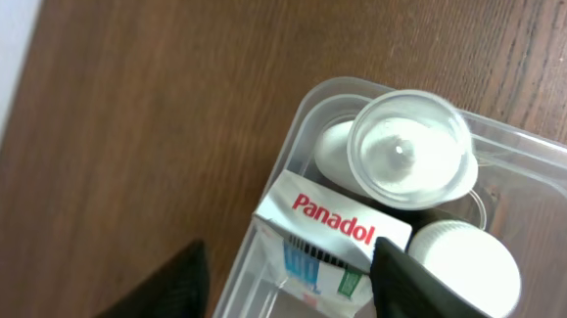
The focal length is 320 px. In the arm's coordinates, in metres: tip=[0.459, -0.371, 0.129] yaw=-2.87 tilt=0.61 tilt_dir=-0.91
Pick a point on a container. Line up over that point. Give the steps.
Container: at (541, 181)
Spot straight below the gripper: (301, 244)
Offset right in the picture ≈ 0.126 m
Offset up in the picture ≈ 0.022 m
Picture right, in the arm's axes = (cos(yaw), sin(yaw)) = (cos(-2.87), sin(-2.87)) = (-0.963, -0.268)
Picture up, in the arm's axes = (-sin(yaw), cos(yaw)) = (0.268, -0.963)
Move = offset right × picture right + offset up × picture up = 0.126 × (-0.963, -0.268) + 0.022 × (0.268, -0.963) = (-0.115, -0.055) m
Goal = tip + move = (0.459, -0.371) + (-0.115, -0.055) = (0.344, -0.426) m
Distance to move = √((-0.115)² + (-0.055)²) = 0.127 m
Already lined up (within 0.02 m)? 0.127 ≥ 0.02, so no
